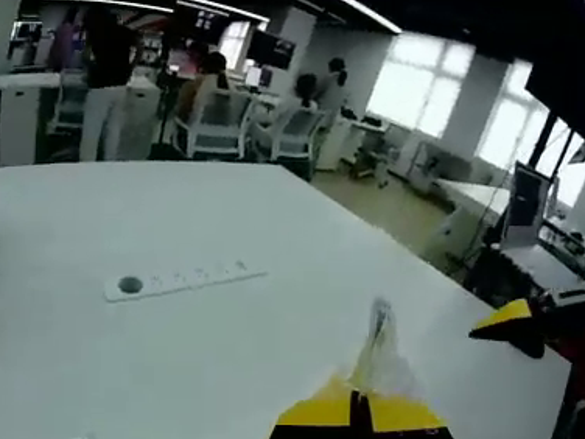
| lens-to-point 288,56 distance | 3.56 meters |
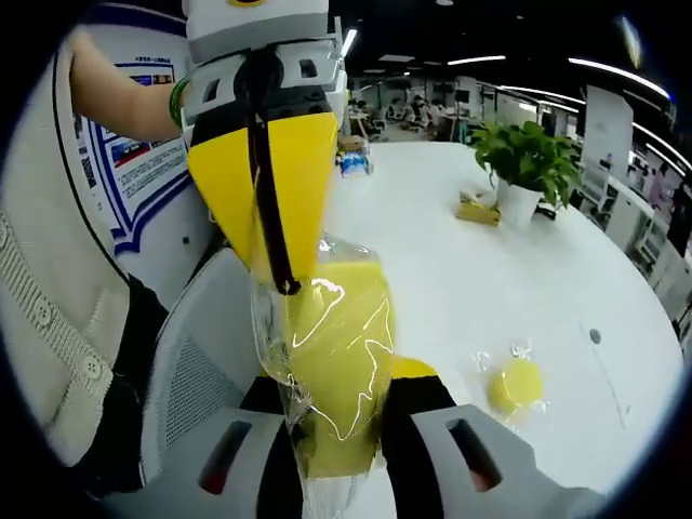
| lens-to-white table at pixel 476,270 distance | 0.44 meters |
